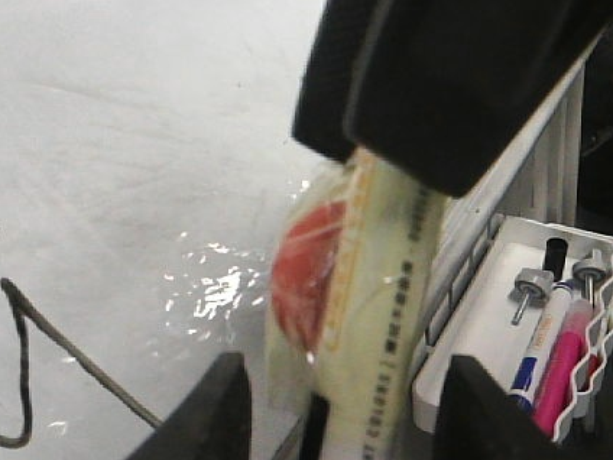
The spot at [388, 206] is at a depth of 11.0 cm.
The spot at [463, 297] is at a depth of 50.2 cm.
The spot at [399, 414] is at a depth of 11.9 cm.
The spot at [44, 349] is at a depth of 19.9 cm.
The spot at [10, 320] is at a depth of 19.7 cm.
